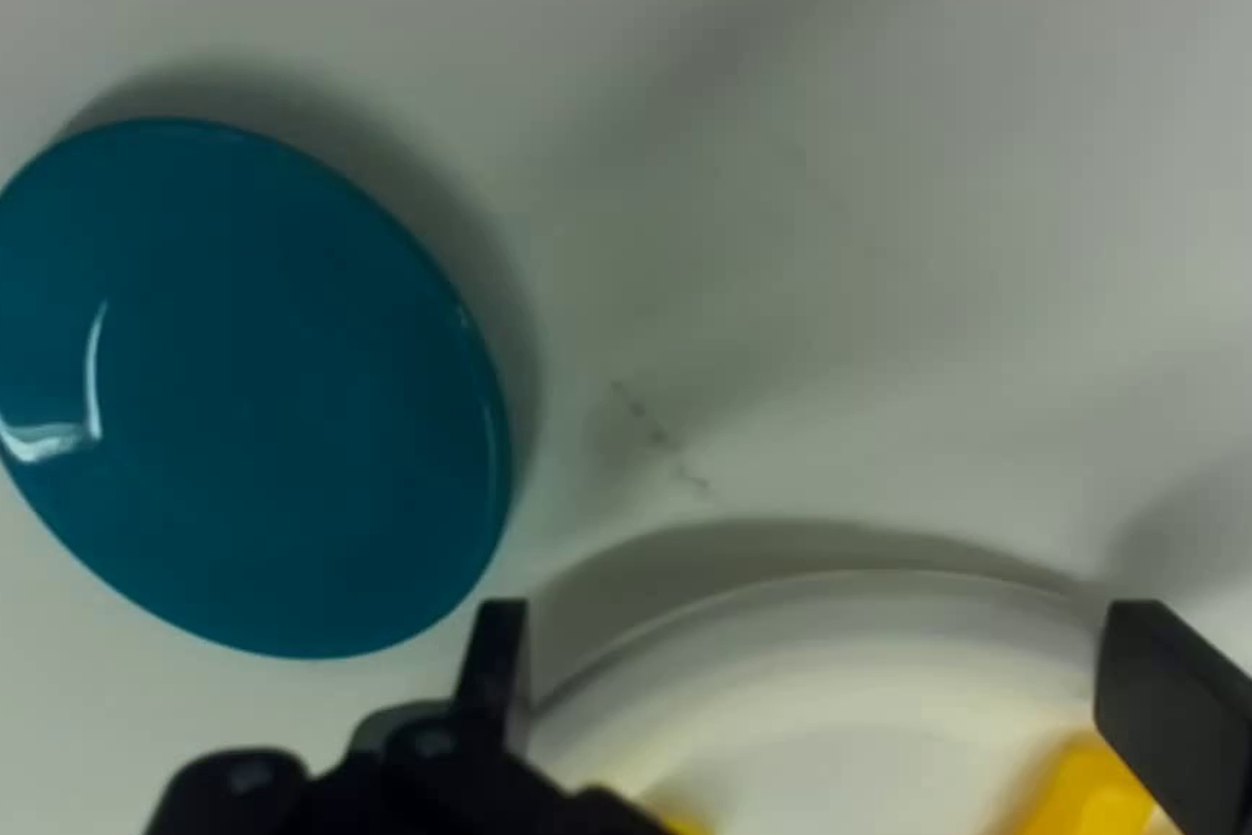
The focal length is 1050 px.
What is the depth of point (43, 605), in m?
0.218
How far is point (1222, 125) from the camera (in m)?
0.136
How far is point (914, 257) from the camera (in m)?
0.151
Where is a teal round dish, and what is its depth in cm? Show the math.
Position in the image: (237, 394)
Edge pixels: (19, 172), (453, 606)
Size in pixels = sqrt((453 - 19)**2 + (606 - 172)**2) = 614 px
Physical size ~ 9.8 cm
Distance from the camera = focal length * physical size / size in pixels = 1050 * 9.8 / 614 = 16.8 cm
